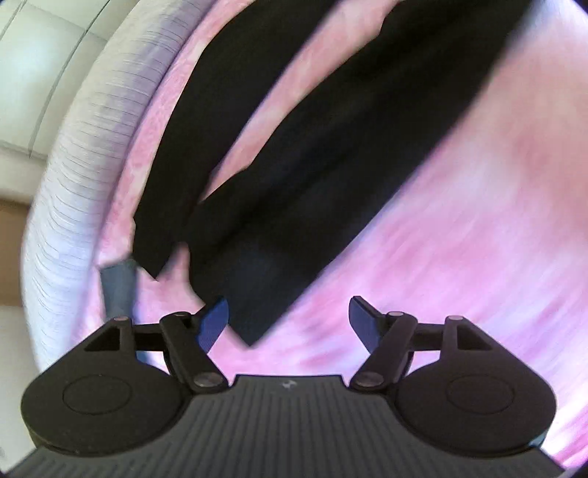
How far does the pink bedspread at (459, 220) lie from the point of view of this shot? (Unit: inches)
6.9 inches

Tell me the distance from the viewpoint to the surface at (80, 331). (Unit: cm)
48.7 centimetres

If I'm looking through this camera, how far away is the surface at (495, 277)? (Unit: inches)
6.1 inches

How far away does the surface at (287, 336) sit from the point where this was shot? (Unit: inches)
9.6 inches

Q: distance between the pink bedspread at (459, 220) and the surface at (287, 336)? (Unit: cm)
17.9 centimetres

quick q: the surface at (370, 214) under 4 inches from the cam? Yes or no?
No

